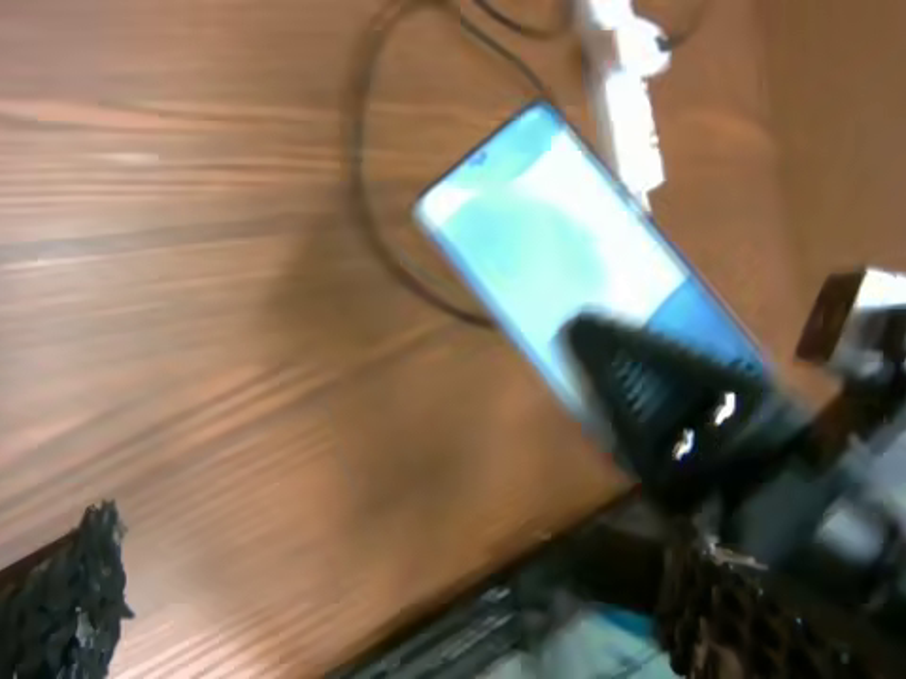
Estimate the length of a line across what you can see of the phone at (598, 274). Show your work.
Actual size ≈ 7.6 cm
Edge pixels: (515, 343), (656, 226)
Apparent size = √((656 - 515)² + (343 - 226)²) = 183 px
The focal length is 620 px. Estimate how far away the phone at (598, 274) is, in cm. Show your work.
Depth = focal length × actual size / apparent size = 620 × 7.6 / 183 = 25.7 cm
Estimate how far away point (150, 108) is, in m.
0.345
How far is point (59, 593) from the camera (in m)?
0.079
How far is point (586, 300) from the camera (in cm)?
26.0
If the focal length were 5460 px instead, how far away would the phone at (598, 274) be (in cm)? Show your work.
Depth = focal length × actual size / apparent size = 5460 × 7.6 / 183 = 226.8 cm
